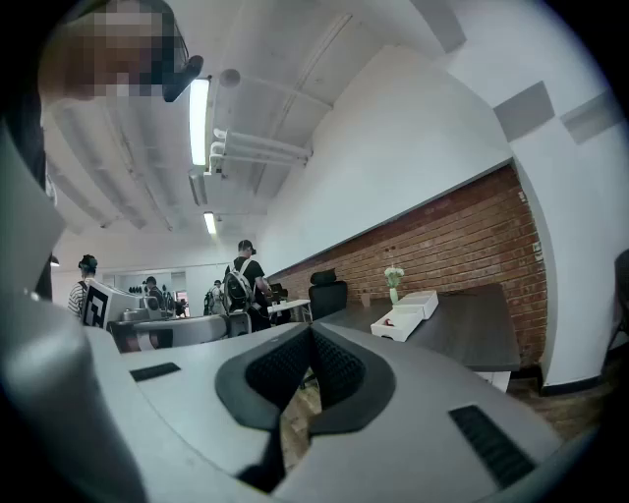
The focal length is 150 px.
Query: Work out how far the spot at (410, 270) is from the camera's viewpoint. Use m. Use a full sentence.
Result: Looking through the camera, the spot at (410, 270) is about 1.124 m away.
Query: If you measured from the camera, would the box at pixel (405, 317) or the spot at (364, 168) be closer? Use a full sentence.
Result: Between the box at pixel (405, 317) and the spot at (364, 168), the one more in the foreground is the box at pixel (405, 317).
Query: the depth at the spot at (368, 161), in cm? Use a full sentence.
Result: The distance from the camera to the spot at (368, 161) is 120.5 cm.
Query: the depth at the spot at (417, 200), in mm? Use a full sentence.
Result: The spot at (417, 200) has a depth from the camera of 907 mm.
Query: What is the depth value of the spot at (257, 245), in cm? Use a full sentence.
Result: The z-distance from the camera to the spot at (257, 245) is 526.5 cm.
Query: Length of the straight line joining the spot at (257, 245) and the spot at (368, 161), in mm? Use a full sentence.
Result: The actual distance between the spot at (257, 245) and the spot at (368, 161) is close to 4813 mm.
